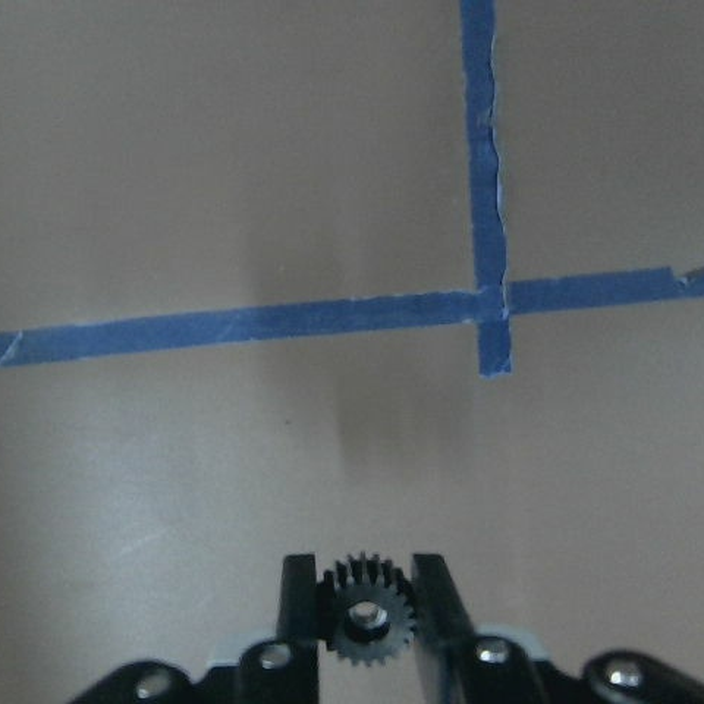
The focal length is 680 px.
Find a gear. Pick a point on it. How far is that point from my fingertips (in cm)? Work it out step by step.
Where the fingertips would meet: pixel (362, 597), depth ≈ 16.0 cm
Gear: pixel (365, 590), depth ≈ 14.4 cm
Forward = object depth - fingertip depth = 14.4 - 16.0 = -1.6 cm
Right of the fingertips ≈ 0.0 cm
Down from the fingertips ≈ -0.7 cm
Straight-line distance = √(forward² + right² + down²) = √((-1.6)² + 0.0² + (-0.7)²) = 1.7 cm
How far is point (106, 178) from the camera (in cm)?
19.0
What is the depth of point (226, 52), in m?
0.187
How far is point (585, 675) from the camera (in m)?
0.106
